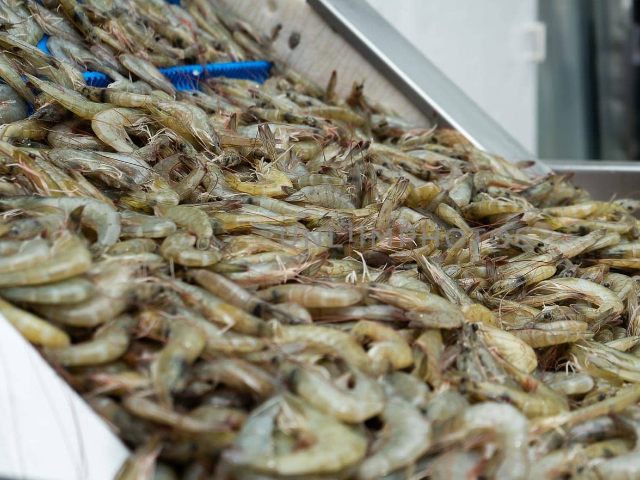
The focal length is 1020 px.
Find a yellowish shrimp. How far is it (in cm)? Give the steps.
Position in the image: (313, 455)
Edges: (226, 459), (364, 436)
Size in the image = sqrt((364 - 226)^2 + (459 - 436)^2) = 140 px
True size: about 9.5 cm
Distance = focal length * true size / size in the image = 1020 * 9.5 / 140 = 69.2 cm
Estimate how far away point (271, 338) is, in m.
0.78
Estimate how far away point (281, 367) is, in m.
0.75
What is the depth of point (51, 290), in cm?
75.0
